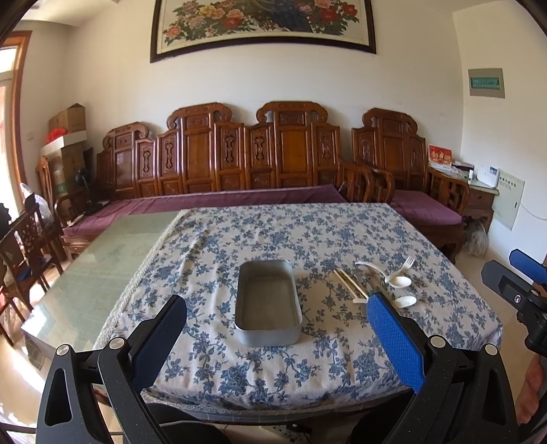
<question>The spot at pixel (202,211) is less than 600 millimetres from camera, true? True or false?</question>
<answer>False.</answer>
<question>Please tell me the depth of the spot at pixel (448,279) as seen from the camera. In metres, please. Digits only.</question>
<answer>0.483</answer>
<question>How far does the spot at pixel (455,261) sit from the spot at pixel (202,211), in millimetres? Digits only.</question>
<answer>1740</answer>
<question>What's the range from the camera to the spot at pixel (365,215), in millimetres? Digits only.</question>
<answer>882</answer>
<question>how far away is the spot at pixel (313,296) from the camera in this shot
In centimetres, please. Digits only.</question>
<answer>48.5</answer>
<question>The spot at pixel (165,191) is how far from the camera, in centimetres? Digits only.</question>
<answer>160.1</answer>
